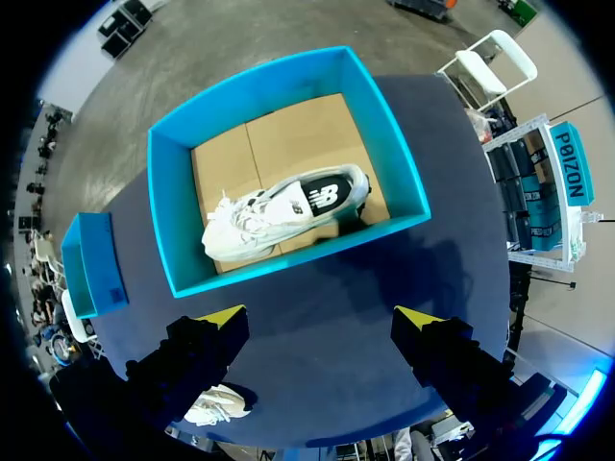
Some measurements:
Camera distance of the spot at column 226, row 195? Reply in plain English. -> Roughly 14.3 inches.
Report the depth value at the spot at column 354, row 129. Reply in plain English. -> Depth: 13.9 inches.
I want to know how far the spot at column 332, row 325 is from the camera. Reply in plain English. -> About 14.5 inches from the camera.
